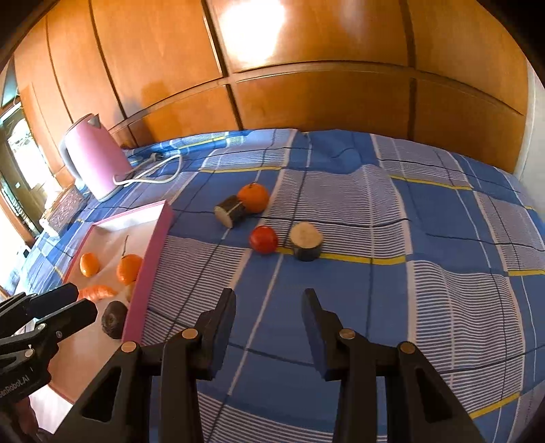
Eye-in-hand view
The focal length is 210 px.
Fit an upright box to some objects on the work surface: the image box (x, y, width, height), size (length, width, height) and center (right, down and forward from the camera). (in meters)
red tomato: [249, 226, 29, 28], [0.025, 0.025, 0.019], [-0.008, 0.022, 0.220] m

